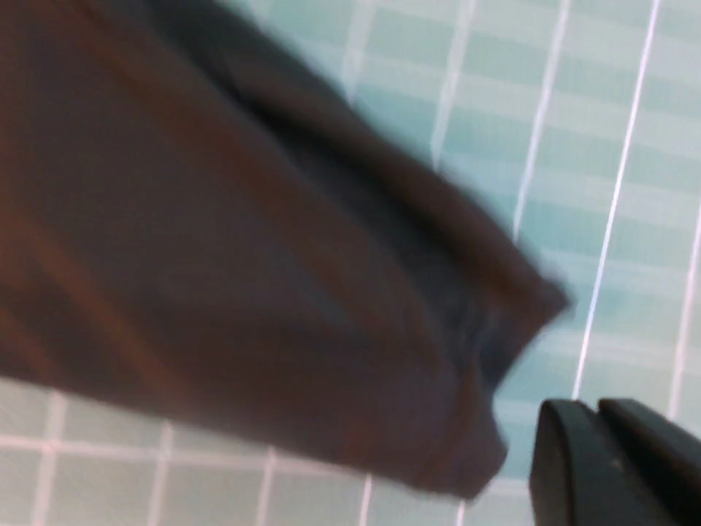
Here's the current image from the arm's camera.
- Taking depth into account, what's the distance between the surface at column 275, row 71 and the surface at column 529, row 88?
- I'd say 4.2 in.
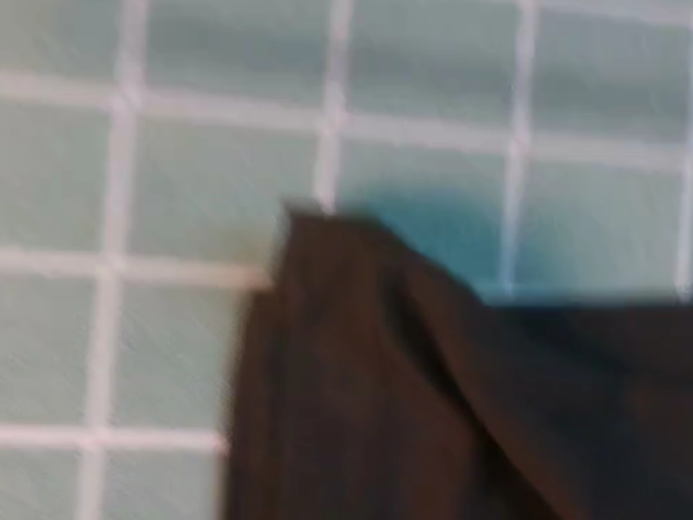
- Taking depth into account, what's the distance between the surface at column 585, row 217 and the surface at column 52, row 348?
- I'd say 5.0 in.
